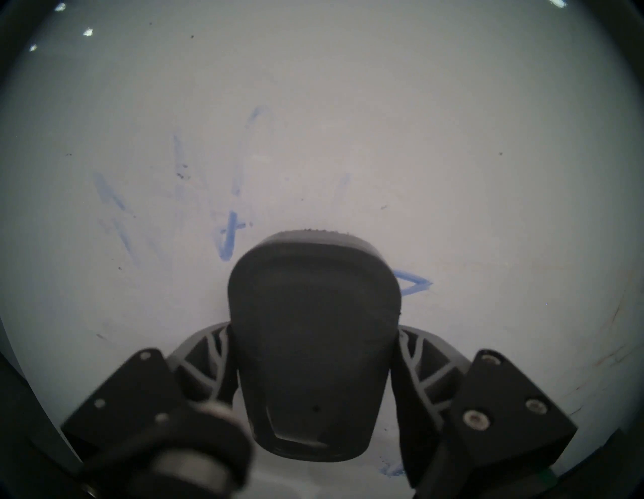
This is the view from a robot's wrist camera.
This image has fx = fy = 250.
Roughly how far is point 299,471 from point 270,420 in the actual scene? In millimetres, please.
114
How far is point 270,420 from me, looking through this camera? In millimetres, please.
105
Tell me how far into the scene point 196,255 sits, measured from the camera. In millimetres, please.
103
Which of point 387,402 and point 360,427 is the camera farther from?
point 387,402
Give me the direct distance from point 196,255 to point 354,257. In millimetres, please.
69
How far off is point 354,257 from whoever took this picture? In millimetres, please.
79
